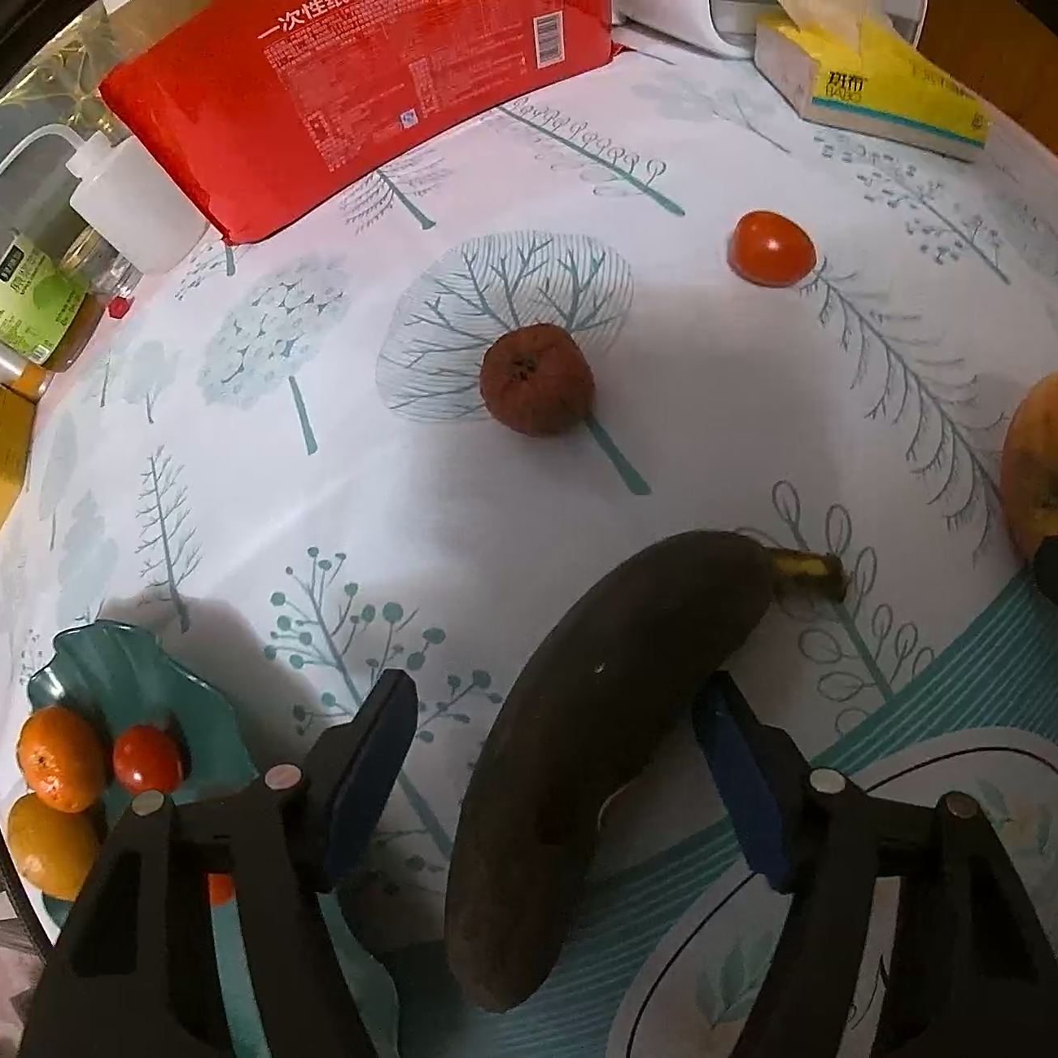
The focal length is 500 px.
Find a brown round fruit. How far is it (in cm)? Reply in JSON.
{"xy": [536, 379], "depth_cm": 12.4}
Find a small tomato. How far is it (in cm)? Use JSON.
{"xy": [147, 758], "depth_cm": 11.6}
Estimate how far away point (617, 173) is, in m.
0.17
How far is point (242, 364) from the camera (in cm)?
18.0
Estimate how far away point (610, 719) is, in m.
0.09
